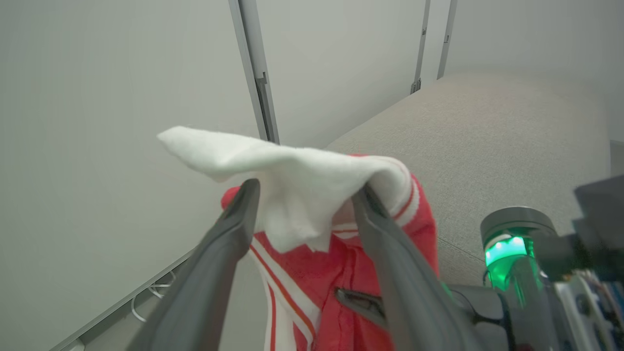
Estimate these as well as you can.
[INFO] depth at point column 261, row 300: 649 millimeters
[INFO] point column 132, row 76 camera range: 472 millimeters
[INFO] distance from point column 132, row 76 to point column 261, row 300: 622 millimeters
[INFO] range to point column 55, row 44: 373 millimeters
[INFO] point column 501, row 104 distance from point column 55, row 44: 1011 millimeters
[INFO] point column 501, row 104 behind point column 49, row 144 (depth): 246 millimeters
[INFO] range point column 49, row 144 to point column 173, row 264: 431 millimeters
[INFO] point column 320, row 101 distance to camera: 906 millimeters
